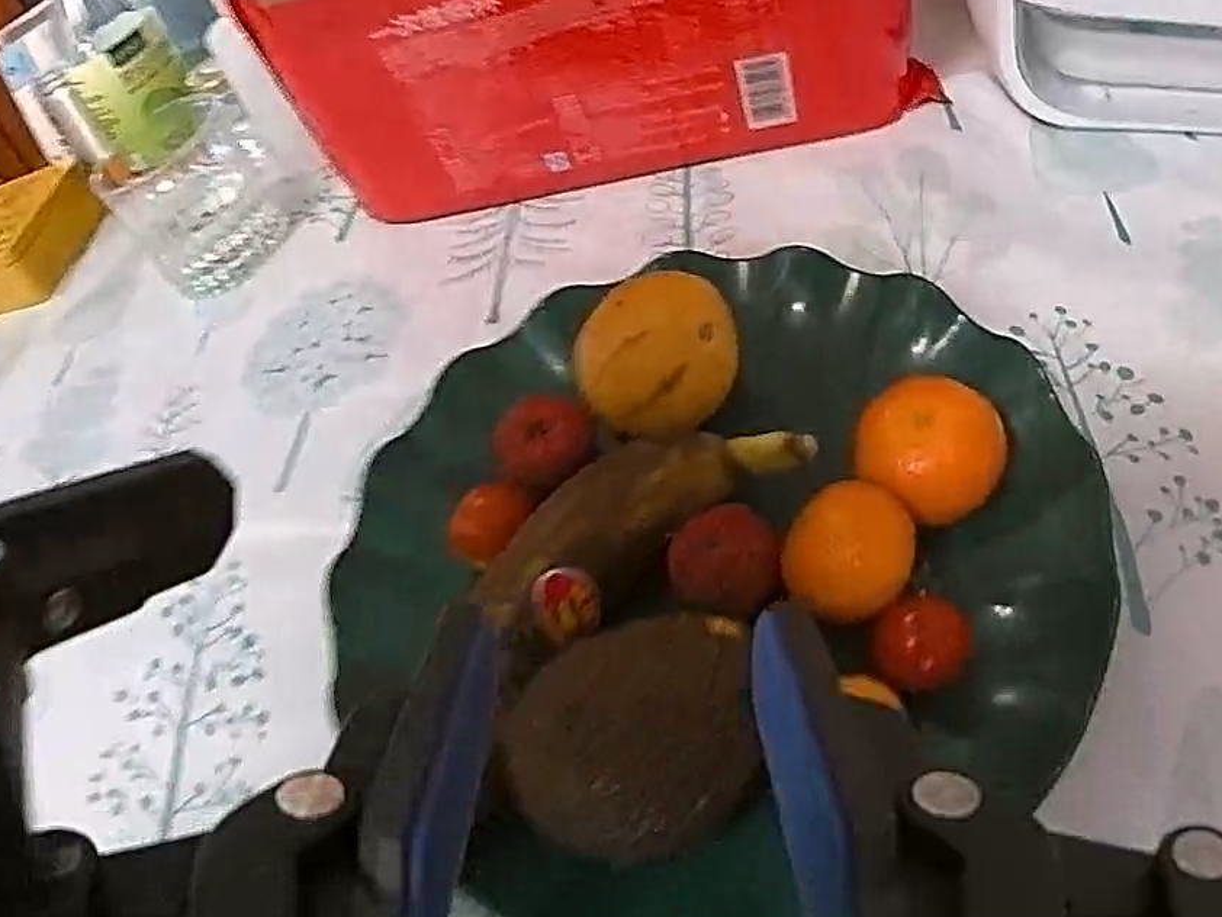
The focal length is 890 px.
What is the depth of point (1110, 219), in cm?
32.9
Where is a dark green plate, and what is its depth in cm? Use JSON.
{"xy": [1026, 414], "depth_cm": 25.9}
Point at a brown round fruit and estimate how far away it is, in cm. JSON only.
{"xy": [630, 755], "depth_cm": 19.3}
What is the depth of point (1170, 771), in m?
0.199
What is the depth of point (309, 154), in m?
0.497
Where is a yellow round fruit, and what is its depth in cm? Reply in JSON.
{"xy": [655, 353], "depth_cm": 27.5}
